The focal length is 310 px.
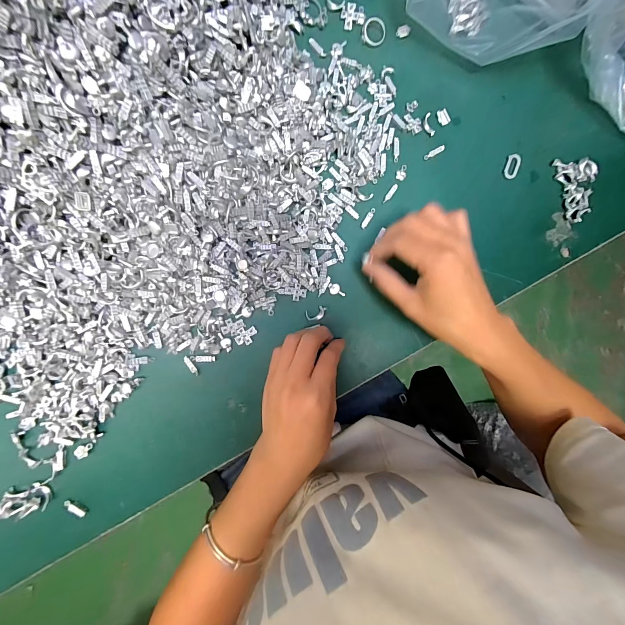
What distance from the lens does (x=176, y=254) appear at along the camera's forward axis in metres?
0.27

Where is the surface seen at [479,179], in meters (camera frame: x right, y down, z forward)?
(0.168, -0.133, 0.313)

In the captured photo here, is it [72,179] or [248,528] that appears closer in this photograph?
[72,179]

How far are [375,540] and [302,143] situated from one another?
31.8 cm

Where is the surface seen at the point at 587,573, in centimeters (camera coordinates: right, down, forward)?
(13.4, 12.7, 15.0)

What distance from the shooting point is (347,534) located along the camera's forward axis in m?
0.21

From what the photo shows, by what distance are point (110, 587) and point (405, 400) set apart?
3.876 feet

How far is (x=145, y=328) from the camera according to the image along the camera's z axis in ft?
0.93

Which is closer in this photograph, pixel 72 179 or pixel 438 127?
pixel 72 179

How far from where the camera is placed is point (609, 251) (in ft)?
3.75

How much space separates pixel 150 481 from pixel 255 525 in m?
0.11

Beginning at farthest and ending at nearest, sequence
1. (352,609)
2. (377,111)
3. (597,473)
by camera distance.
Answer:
1. (377,111)
2. (597,473)
3. (352,609)

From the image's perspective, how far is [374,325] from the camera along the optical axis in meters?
0.31

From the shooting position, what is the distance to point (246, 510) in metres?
0.27

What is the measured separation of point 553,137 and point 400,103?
0.16 metres

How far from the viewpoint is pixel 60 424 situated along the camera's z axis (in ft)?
0.92

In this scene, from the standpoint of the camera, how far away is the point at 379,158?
299 mm

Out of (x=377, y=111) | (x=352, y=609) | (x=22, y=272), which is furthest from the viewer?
(x=377, y=111)

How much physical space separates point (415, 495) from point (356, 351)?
0.13m

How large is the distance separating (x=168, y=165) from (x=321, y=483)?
0.29 meters

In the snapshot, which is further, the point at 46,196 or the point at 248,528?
the point at 248,528

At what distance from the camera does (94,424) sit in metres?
0.28

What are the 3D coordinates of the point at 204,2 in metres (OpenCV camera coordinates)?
(-0.079, -0.226, 0.230)
